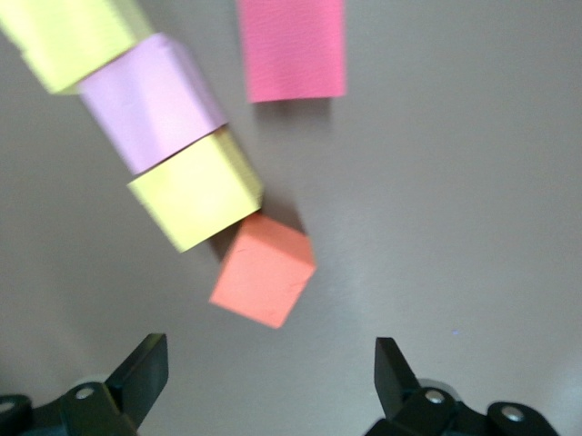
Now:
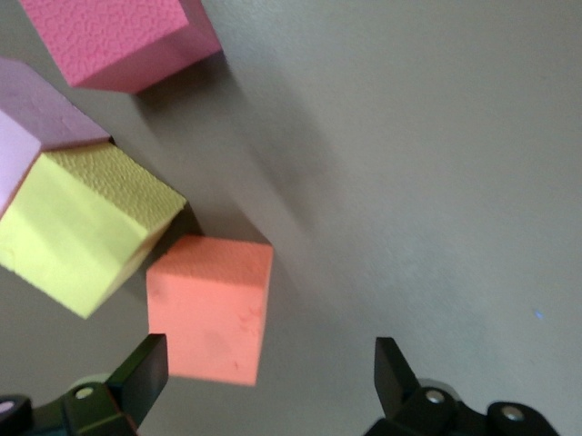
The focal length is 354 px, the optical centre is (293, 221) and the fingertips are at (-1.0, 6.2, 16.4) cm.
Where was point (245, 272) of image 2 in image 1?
[302, 252]
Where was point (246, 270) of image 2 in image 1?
[303, 251]
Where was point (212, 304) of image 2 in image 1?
[276, 268]
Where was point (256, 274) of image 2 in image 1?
[309, 257]
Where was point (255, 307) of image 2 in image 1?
[303, 278]
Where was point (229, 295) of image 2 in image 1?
[289, 266]
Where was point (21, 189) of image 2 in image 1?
[185, 151]
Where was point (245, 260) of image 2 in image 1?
[297, 243]
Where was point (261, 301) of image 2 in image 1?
[309, 275]
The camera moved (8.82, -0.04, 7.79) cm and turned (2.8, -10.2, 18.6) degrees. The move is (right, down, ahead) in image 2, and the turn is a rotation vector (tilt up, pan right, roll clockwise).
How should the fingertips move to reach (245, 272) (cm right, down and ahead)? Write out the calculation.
Same point in image 1: (302, 252)
Lens distortion: small
Corrected for the turn = (302, 252) rotated by (-2.8, 10.2, -18.6) degrees = (378, 255)
Disparity in x = 378 - 245 = 133 px
Pixels from centre = 378 - 293 = 85 px
Depth = (focal length * move right - pixels from centre * move ahead) / disparity = (354 * 8.82 - 85 * 7.79) / 133 = (3122.28 - 662.15) / 133 = 2460.13 / 133 = 18.5 cm
Right of the camera = (x - centre x) * depth / focal length = (245 - 293) * 18.5 / 354 = -2.5 cm
Down from the camera = (y - centre y) * depth / focal length = (272 - 221) * 18.5 / 354 = 2.7 cm
Offset = (right, down, depth) - fingertips = (-2.5, 2.7, 18.5) - (-1.0, 6.2, 16.4) = (-1.5, -3.5, 2.1) cm
Between the fingers? no
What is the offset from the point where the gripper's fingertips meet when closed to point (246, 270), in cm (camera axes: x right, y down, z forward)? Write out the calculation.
Same point in image 1: (303, 251)
Lens distortion: small
Corrected for the turn = (303, 251) rotated by (-2.8, 10.2, -18.6) degrees = (378, 254)
Disparity in x = 378 - 246 = 132 px
Pixels from centre = 378 - 293 = 85 px
Depth = (focal length * move right - pixels from centre * move ahead) / disparity = (354 * 8.82 - 85 * 7.79) / 132 = (3122.28 - 662.15) / 132 = 2460.13 / 132 = 18.6 cm
Right of the camera = (x - centre x) * depth / focal length = (246 - 293) * 18.6 / 354 = -2.5 cm
Down from the camera = (y - centre y) * depth / focal length = (270 - 221) * 18.6 / 354 = 2.6 cm
Offset = (right, down, depth) - fingertips = (-2.5, 2.6, 18.6) - (-1.0, 6.2, 16.4) = (-1.5, -3.6, 2.2) cm
Between the fingers? no
